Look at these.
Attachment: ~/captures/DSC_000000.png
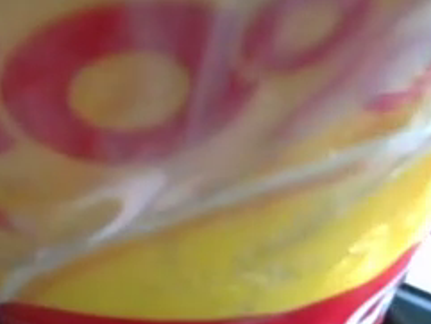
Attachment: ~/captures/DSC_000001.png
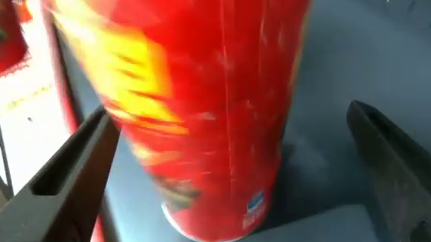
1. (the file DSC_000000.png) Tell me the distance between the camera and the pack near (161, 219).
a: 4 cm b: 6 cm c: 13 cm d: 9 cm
a
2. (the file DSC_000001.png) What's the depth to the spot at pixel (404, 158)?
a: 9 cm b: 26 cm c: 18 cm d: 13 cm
a
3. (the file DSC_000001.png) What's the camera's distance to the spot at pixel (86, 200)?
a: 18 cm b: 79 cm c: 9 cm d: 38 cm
c
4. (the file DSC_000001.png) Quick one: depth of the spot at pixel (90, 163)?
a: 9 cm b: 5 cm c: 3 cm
a
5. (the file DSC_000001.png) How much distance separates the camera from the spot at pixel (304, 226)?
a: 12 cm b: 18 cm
b
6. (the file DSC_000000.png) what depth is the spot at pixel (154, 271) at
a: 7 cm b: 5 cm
b
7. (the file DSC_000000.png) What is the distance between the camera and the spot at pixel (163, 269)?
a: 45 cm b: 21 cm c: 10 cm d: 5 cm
d
